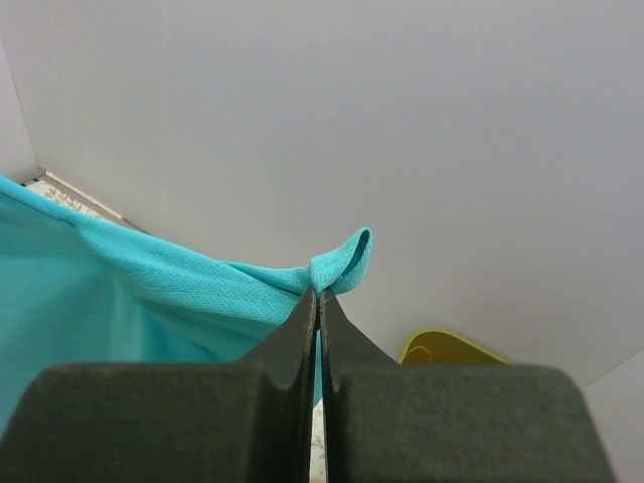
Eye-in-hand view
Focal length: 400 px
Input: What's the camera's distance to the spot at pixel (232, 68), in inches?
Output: 22.9
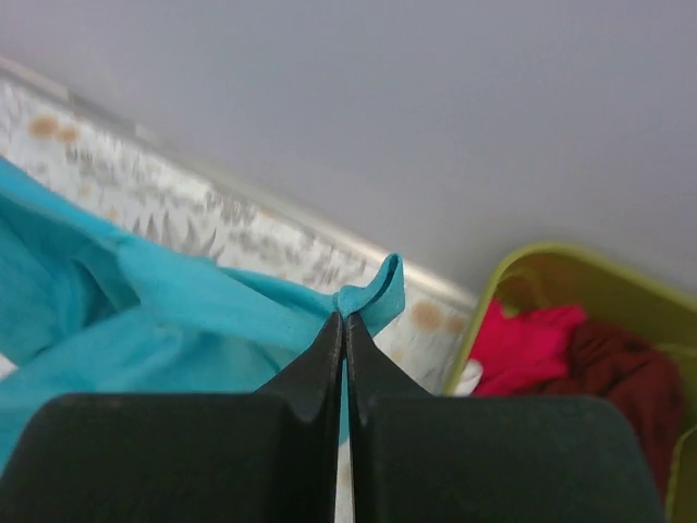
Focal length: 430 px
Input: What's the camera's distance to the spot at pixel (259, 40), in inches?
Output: 15.4
